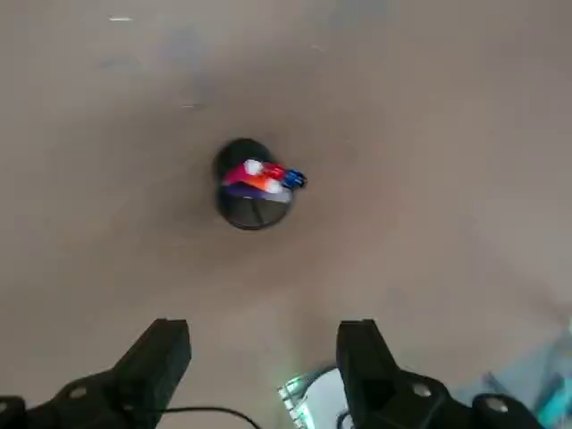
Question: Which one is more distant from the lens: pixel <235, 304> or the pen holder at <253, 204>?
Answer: Pixel <235, 304>

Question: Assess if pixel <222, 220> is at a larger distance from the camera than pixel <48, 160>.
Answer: Yes

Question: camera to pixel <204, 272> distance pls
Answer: 528 mm

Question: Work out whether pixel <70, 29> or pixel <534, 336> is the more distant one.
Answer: Pixel <534, 336>

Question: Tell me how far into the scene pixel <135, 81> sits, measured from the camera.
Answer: 394 mm

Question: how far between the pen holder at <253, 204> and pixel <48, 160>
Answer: 249 mm

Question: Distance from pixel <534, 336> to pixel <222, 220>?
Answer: 851 mm

